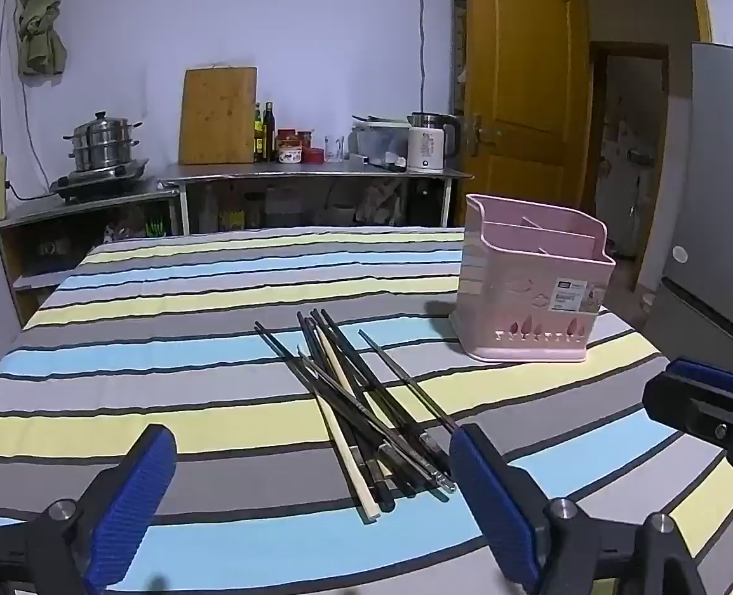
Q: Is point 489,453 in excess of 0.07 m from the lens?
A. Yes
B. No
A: A
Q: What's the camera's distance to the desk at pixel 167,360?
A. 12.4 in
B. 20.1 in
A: A
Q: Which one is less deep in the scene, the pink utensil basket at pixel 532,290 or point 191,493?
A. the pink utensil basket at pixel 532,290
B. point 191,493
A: B
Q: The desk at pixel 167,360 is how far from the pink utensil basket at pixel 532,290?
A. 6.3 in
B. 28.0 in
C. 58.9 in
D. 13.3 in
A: D
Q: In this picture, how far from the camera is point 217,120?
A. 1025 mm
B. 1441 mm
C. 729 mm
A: B
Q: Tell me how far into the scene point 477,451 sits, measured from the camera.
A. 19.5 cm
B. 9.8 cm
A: B
